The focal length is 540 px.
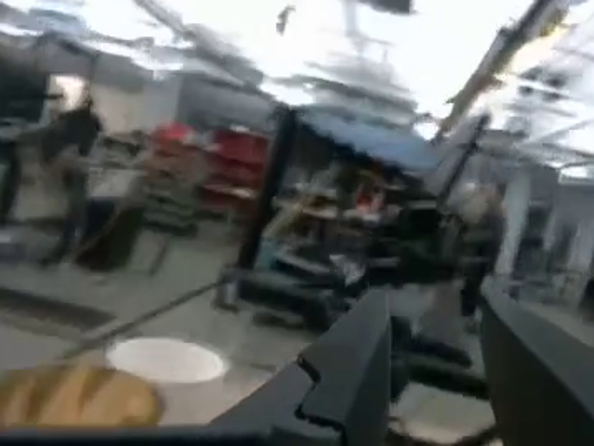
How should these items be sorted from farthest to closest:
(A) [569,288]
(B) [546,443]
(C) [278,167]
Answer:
1. (A) [569,288]
2. (C) [278,167]
3. (B) [546,443]

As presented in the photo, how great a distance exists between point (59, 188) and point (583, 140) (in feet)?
13.83

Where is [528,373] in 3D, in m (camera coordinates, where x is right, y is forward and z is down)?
(0.034, 0.075, 0.022)

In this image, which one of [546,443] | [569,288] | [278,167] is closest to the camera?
[546,443]

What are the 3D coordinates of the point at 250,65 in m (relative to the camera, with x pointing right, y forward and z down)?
(-0.381, 4.765, -1.356)

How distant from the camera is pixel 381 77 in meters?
4.59

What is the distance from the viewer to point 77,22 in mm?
4547

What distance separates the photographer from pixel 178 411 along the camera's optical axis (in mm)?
417

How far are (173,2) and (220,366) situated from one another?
4755 mm

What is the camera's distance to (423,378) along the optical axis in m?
1.19

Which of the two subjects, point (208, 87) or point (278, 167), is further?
point (208, 87)

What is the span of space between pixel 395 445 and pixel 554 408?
2.990 ft

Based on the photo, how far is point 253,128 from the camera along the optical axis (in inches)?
193.74

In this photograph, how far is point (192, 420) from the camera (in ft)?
1.40

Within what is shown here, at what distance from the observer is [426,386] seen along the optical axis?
46.53 inches

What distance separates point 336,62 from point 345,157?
10.840ft

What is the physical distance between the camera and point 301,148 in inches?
54.13

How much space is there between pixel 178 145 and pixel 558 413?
4.92m

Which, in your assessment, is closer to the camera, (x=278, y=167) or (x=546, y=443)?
(x=546, y=443)

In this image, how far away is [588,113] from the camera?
161.95 inches

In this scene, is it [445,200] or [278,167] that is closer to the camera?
[445,200]

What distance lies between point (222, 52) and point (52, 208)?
6.082ft

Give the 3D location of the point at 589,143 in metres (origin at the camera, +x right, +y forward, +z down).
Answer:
(2.414, 4.120, -0.657)
